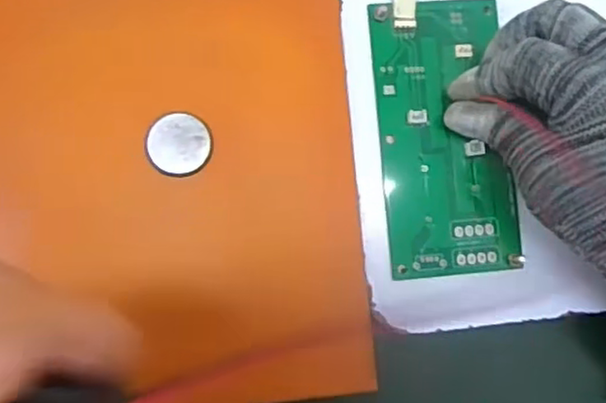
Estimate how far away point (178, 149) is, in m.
0.299
